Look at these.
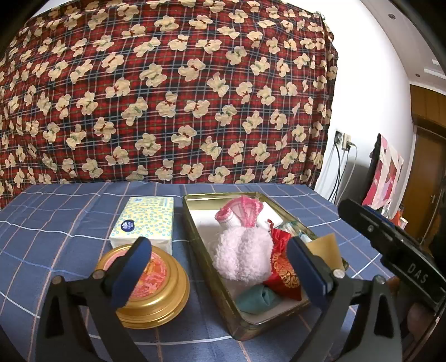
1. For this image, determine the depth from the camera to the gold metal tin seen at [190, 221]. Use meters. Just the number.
0.277
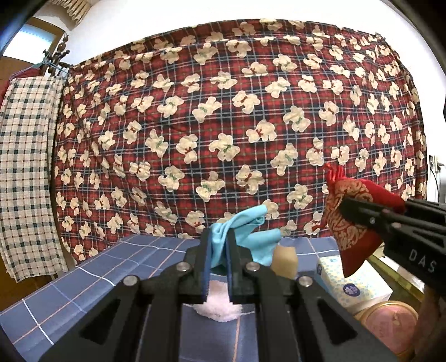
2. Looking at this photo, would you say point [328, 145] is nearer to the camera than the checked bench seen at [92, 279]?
Nope.
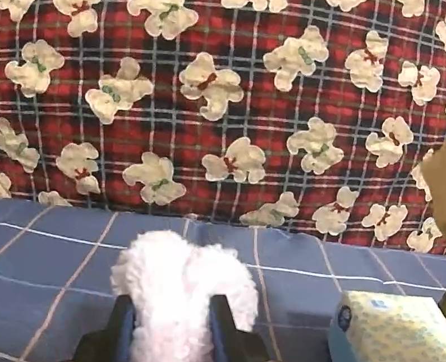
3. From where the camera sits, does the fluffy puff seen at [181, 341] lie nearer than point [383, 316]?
Yep.
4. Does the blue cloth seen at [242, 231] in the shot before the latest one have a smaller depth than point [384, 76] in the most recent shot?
Yep.
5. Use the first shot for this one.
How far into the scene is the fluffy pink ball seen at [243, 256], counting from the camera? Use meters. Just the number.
0.172
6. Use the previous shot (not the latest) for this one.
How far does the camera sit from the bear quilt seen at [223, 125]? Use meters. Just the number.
0.409
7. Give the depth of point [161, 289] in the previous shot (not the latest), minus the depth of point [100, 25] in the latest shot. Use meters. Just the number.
-0.272
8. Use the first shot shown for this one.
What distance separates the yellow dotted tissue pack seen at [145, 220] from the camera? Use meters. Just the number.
0.241
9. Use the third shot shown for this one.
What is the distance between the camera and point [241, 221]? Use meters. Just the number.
0.440
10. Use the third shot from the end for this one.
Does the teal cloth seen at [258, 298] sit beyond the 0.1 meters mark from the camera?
Yep.
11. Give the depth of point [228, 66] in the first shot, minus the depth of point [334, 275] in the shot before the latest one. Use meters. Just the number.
0.246
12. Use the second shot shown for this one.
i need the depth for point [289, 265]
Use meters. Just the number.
0.231
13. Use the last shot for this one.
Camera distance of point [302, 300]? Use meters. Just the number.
0.310
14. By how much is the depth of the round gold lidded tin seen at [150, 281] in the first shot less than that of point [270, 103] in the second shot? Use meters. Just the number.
0.239
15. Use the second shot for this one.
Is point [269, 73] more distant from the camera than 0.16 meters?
Yep.
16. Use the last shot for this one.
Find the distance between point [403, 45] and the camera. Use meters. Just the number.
0.374
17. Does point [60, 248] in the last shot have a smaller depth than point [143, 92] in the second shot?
Yep.
